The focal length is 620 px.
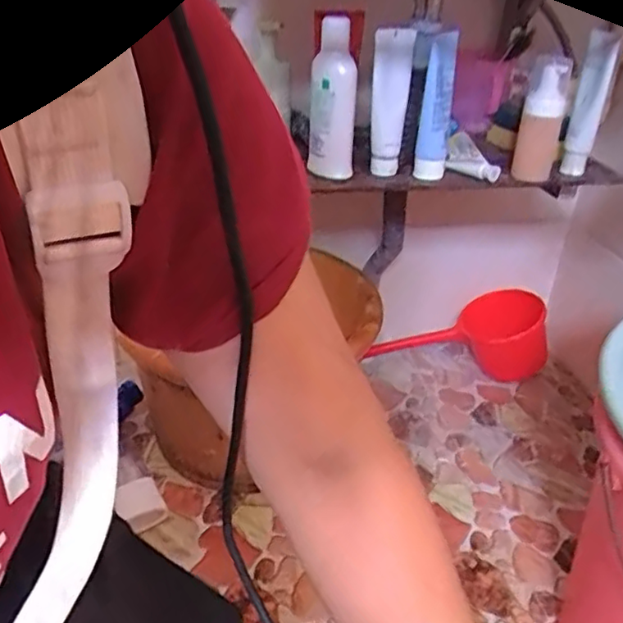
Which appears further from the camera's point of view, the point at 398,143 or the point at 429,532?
the point at 398,143

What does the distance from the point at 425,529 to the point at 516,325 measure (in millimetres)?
830

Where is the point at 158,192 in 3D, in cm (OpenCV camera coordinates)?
(-5.1, -4.0, 20.9)

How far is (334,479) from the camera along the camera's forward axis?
1.025 ft

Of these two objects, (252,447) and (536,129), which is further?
(536,129)

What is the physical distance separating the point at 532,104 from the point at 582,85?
84mm

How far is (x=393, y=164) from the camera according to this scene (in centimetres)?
76.2

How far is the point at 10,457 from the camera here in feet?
0.735

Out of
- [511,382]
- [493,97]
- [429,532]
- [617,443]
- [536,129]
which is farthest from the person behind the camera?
[511,382]

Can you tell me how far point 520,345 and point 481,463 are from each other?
249 mm

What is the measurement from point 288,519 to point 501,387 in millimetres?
870

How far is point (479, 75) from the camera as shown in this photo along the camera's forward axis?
0.941 metres

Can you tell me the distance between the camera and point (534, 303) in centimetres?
107.6

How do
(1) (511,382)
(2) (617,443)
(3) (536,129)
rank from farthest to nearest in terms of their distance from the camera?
(1) (511,382) > (3) (536,129) > (2) (617,443)

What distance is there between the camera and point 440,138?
0.753m

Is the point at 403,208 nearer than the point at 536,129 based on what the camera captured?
No

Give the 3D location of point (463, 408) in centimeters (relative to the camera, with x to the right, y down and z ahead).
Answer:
(27.0, 17.3, 110.1)

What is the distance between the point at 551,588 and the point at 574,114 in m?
0.601

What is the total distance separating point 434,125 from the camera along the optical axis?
0.726 metres

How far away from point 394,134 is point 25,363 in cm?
61.0

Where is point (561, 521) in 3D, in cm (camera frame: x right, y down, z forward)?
(36.1, 30.4, 89.6)

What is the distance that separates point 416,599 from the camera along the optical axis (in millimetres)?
303

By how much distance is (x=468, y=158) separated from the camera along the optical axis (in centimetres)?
79.8
